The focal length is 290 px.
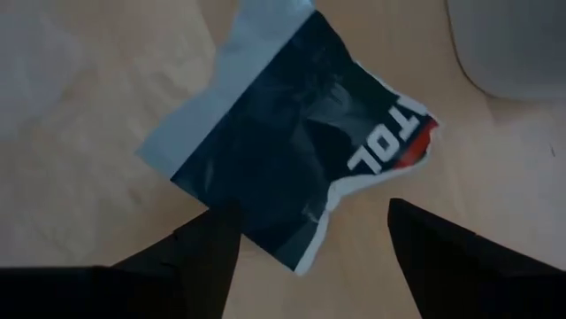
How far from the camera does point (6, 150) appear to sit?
0.414 feet

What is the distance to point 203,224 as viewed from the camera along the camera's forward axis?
0.264 ft

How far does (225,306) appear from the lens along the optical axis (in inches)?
5.57

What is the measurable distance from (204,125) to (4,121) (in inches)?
3.40

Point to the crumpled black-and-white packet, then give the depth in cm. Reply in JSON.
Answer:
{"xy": [292, 159], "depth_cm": 14.3}

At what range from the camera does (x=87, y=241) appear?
132mm

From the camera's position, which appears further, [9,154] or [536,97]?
[536,97]

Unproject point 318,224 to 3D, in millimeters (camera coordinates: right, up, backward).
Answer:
(17, -32, -146)

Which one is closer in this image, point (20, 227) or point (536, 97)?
point (20, 227)

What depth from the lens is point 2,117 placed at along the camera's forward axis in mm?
126

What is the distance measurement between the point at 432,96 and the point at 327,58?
6.3 centimetres

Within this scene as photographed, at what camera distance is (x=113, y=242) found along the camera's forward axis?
0.437 ft

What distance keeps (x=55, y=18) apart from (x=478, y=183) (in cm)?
23.0

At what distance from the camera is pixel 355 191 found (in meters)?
0.151

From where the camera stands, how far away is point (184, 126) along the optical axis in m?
0.137

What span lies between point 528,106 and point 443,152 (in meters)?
0.063

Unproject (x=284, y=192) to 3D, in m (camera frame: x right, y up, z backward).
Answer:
(0.000, -0.016, -0.142)
